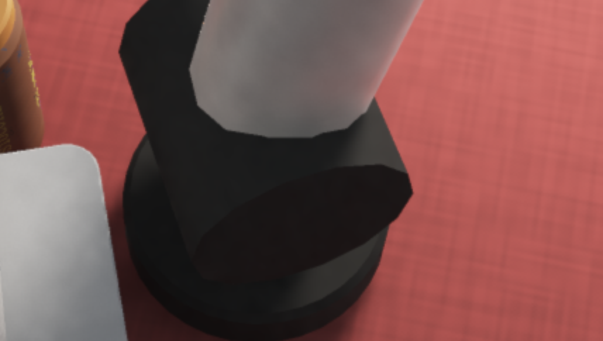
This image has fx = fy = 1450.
nearer item, the spot at (x=35, y=288) vs the spot at (x=465, y=123): The spot at (x=35, y=288).
the spot at (x=35, y=288) ↔ the spot at (x=144, y=104) distance: 0.104 meters.
the spot at (x=593, y=199) camera range: 0.795 meters.
depth of the spot at (x=68, y=233): 0.627 meters.
which farther the spot at (x=33, y=128) vs the spot at (x=343, y=195): The spot at (x=33, y=128).
